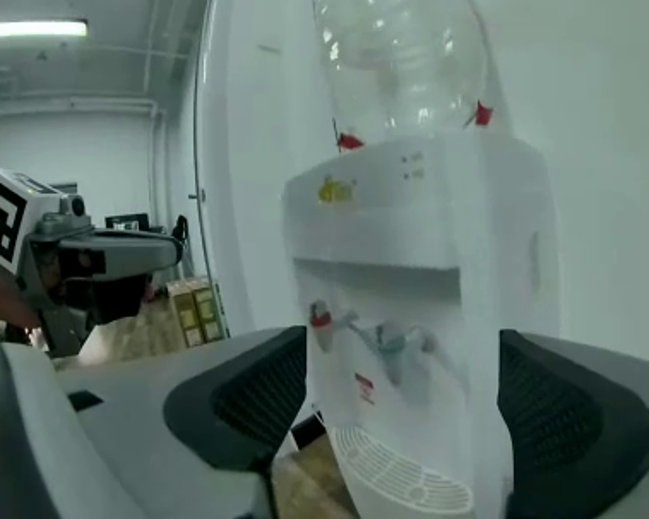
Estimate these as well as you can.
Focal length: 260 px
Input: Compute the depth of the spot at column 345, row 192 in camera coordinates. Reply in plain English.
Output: Approximately 23.9 centimetres.
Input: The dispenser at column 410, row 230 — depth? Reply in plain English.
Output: Approximately 18.7 centimetres.
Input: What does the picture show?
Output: A white water dispenser with a clear bottle on top stands against a white wall, seen between two dark gripper fingers, with a room and other equipment at left.
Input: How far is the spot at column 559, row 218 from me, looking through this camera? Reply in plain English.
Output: It's roughly 28.4 centimetres from the lens.
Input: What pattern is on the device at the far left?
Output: It has a blocky black-and-white marker pattern.
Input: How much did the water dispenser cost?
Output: Can't tell from the photo.
